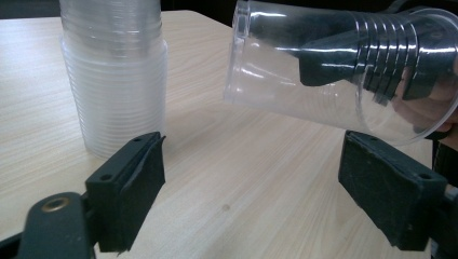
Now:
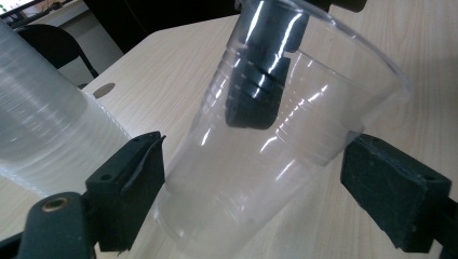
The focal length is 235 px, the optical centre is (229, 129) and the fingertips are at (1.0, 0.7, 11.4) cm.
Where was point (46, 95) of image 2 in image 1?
[141, 24]
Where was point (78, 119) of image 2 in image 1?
[148, 56]
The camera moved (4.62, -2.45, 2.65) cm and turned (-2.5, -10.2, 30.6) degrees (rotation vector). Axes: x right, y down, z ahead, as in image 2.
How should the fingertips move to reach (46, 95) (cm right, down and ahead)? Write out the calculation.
Match in image 1: (141, 24)
Lens distortion: small
Without the rotation = (141, 24) rotated by (2.5, 10.2, -30.6) degrees = (143, 66)
Parallax in x = 143 - 46 = 97 px
Pixels from centre = 143 - 229 = -86 px
Depth = (focal length × move right - pixels from centre × move ahead) / parallax = (235 × 4.62 - (-86) × 2.65) / 97 = (1085.7 - (-227.9)) / 97 = 1313.6 / 97 = 13.5 cm
Right of the camera = (x - centre x) × depth / focal length = (46 - 229) × 13.5 / 235 = -10.5 cm
Down from the camera = (y - centre y) × depth / focal length = (95 - 129) × 13.5 / 235 = -2.0 cm
From the fingertips = (right, down, depth) - fingertips = (-10.5, -2.0, 13.5) - (1.0, 0.7, 11.4) = (-11.5, -2.7, 2.1) cm
Is that point where the fingertips would close? no
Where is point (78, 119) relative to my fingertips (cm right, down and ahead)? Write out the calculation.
Match in image 1: (148, 56)
Lens distortion: small
Without the rotation = (148, 56) rotated by (2.5, 10.2, -30.6) degrees = (163, 88)
Parallax in x = 163 - 78 = 85 px
Pixels from centre = 163 - 229 = -66 px
Depth = (focal length × move right - pixels from centre × move ahead) / parallax = (235 × 4.62 - (-66) × 2.65) / 85 = (1085.7 - (-174.9)) / 85 = 1260.6 / 85 = 14.8 cm
Right of the camera = (x - centre x) × depth / focal length = (78 - 229) × 14.8 / 235 = -9.5 cm
Down from the camera = (y - centre y) × depth / focal length = (119 - 129) × 14.8 / 235 = -0.6 cm
From the fingertips = (right, down, depth) - fingertips = (-9.5, -0.6, 14.8) - (1.0, 0.7, 11.4) = (-10.5, -1.3, 3.4) cm
Is that point where the fingertips would close? no
